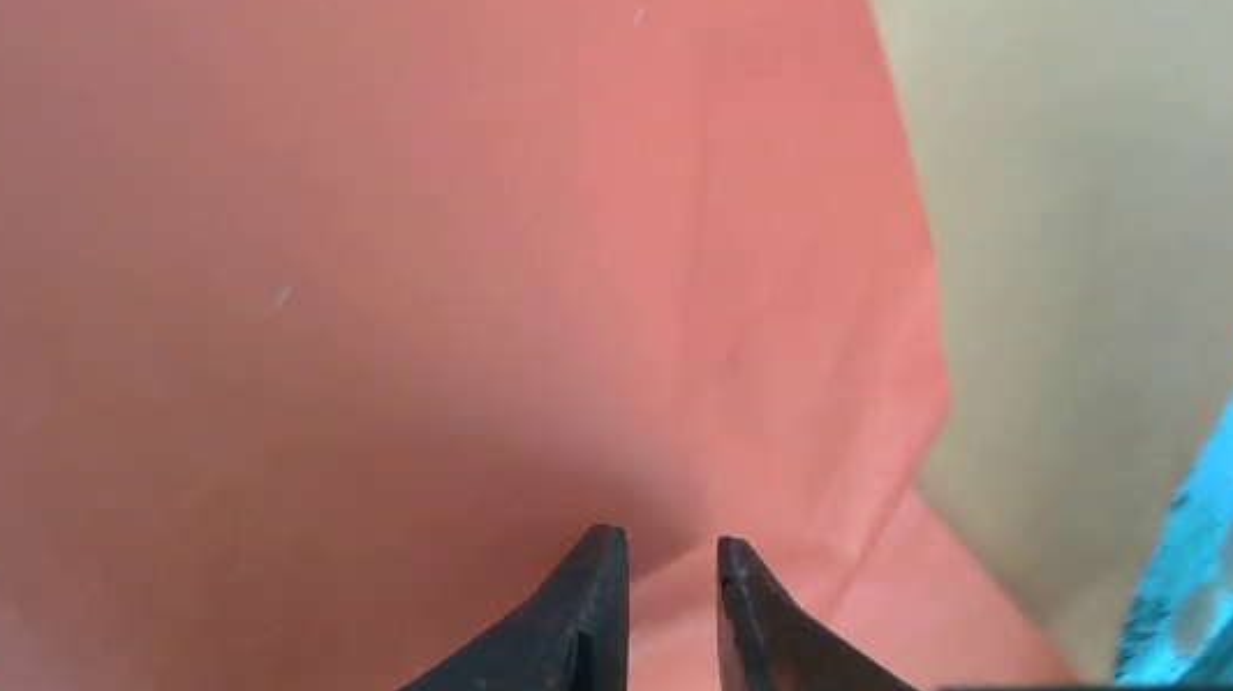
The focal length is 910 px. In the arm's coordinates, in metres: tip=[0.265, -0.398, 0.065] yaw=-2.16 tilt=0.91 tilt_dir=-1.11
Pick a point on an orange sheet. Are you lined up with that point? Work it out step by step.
Orange sheet: at (401, 232)
Spot straight below the gripper: (547, 503)
Offset right in the image ≈ -0.029 m
Offset up in the image ≈ 0.055 m
Image right, in the arm's axes = (cos(yaw), sin(yaw)) = (cos(-2.16), sin(-2.16)) = (-0.556, -0.831)
Image up, in the arm's axes = (-sin(yaw), cos(yaw)) = (0.831, -0.556)
Move = offset right × image right + offset up × image up = -0.029 × (-0.556, -0.831) + 0.055 × (0.831, -0.556) = (0.062, -0.006) m
Target = tip + move = (0.265, -0.398) + (0.062, -0.006) = (0.327, -0.404) m
Distance to move = √(0.062² + (-0.006)²) = 0.062 m
Lined up (within 0.02 m)? 0.062 ≥ 0.02, so no
